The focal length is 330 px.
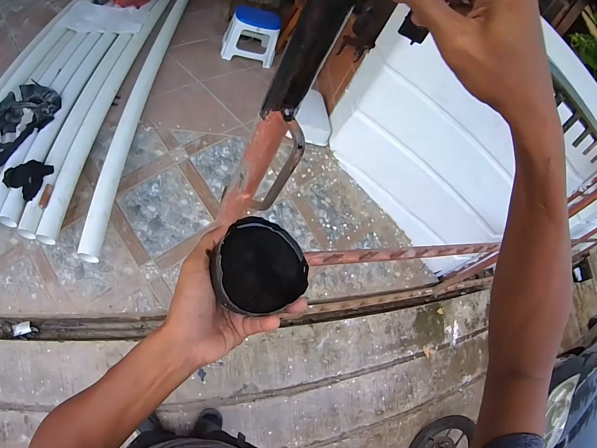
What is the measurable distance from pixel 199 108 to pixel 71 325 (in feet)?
4.063

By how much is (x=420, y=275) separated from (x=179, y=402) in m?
1.457

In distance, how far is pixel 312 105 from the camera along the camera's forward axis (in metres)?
1.755

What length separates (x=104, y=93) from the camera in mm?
1320

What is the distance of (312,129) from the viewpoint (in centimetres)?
175.4

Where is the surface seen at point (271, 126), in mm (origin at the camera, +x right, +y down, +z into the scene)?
(-29, -113, 375)

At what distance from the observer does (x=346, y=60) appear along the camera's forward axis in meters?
1.616

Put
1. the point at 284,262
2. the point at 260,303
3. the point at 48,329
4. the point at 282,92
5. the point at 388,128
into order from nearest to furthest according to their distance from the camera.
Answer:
the point at 260,303
the point at 284,262
the point at 282,92
the point at 48,329
the point at 388,128

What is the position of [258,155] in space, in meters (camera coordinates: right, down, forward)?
(-0.049, -0.087, 0.415)

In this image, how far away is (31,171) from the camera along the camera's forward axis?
0.956 meters

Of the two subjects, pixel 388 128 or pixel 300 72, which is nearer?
pixel 300 72

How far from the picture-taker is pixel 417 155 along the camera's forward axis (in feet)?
4.916

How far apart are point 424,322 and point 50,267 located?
193.2cm

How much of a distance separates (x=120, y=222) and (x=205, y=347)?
3.903 ft

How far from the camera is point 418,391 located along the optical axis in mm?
1600

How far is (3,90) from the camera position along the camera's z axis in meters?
0.988

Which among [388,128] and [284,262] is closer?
[284,262]

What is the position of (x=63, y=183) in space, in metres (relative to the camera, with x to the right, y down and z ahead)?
(-0.889, -0.174, 1.040)

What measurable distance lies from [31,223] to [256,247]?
3.634ft

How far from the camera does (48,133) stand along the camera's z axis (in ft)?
3.634

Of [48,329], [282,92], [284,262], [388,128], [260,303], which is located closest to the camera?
[260,303]

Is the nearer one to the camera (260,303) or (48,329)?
(260,303)

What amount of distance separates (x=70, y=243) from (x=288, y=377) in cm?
113.1
